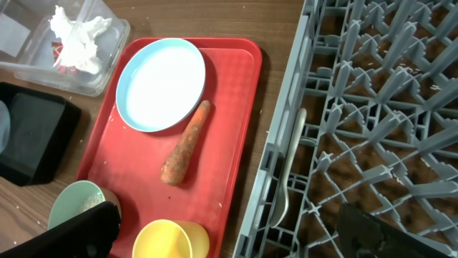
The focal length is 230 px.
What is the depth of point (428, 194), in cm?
23.1
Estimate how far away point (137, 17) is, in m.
0.52
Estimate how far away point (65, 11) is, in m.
0.53
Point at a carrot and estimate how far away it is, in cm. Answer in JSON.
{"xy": [175, 165], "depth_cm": 34.4}
